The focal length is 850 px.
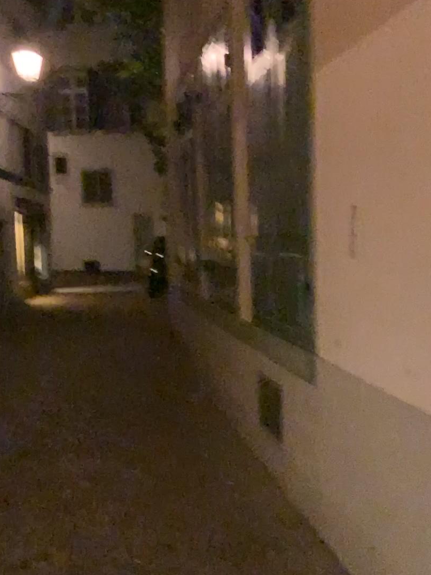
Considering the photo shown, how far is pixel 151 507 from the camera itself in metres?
4.48

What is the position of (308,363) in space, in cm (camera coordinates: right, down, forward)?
(47, 39, 439)

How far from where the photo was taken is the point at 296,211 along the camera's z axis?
435cm

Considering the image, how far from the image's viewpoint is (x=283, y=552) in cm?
386

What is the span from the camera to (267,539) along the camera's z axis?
4.01m

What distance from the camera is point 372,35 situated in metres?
3.01

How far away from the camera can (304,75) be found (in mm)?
4052

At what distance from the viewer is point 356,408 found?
3357mm

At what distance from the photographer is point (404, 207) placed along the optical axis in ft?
9.07

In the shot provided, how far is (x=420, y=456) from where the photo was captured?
2.70 metres
